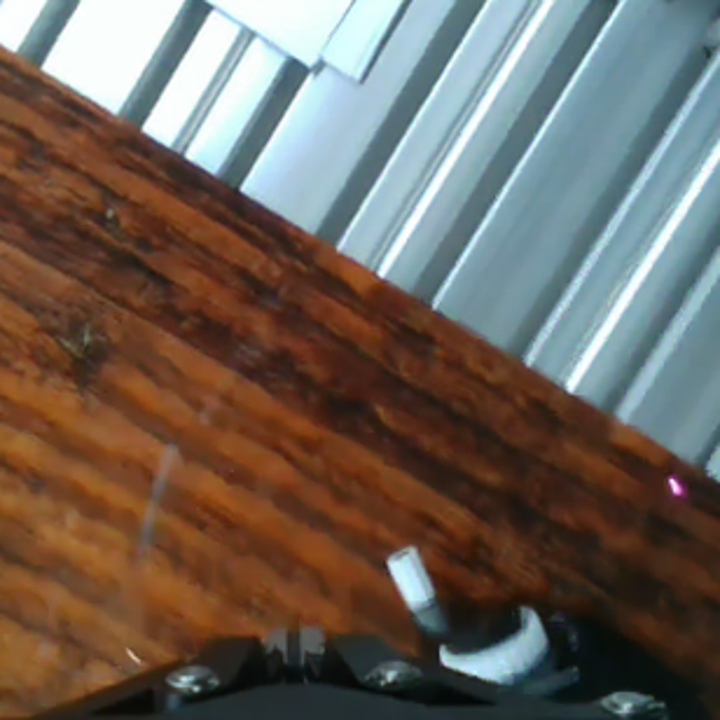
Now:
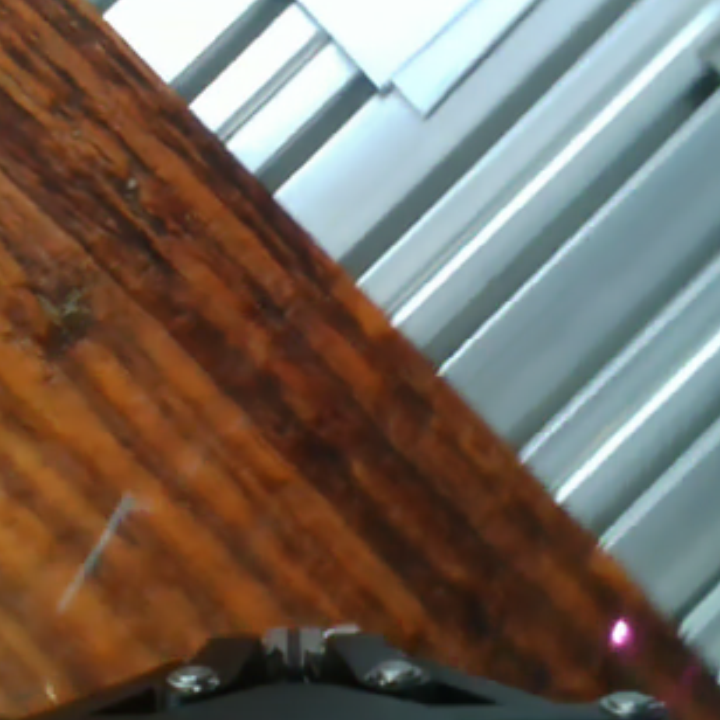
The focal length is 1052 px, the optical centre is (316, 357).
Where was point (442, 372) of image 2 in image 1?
[436, 306]
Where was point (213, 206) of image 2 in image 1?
[188, 214]
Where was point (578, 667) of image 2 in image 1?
[624, 528]
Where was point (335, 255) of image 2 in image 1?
[310, 229]
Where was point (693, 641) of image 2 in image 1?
out of view
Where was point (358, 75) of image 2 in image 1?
[289, 61]
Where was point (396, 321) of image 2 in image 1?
[381, 272]
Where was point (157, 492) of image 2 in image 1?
[211, 478]
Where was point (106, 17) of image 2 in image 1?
[44, 68]
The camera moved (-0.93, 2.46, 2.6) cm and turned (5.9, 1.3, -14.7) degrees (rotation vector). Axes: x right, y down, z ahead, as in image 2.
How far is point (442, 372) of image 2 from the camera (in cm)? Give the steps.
Match in image 1: (436, 306)
Lens distortion: small
With the camera's turn undone = (436, 306) rotated by (-5.9, -1.3, 14.7) degrees = (407, 442)
Disparity in y = 442 − 372 = 70 px
Pixels from centre = 442 − 357 = 85 px
Depth = (focal length × move down − pixels from centre × move ahead) ÷ disparity = (1052 × 2.46 − 85 × 2.6) ÷ 70 = (2587.92 − 221) ÷ 70 = 2366.92 ÷ 70 = 33.8 cm
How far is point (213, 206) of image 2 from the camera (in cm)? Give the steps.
Match in image 1: (188, 214)
Lens distortion: small
With the camera's turn undone = (188, 214) rotated by (-5.9, -1.3, 14.7) degrees = (192, 291)
Disparity in y = 291 − 206 = 85 px
Pixels from centre = 291 − 357 = -66 px
Depth = (focal length × move down − pixels from centre × move ahead) ÷ disparity = (1052 × 2.46 − (-66) × 2.6) ÷ 85 = (2587.92 − (-171.6)) ÷ 85 = 2759.52 ÷ 85 = 32.5 cm
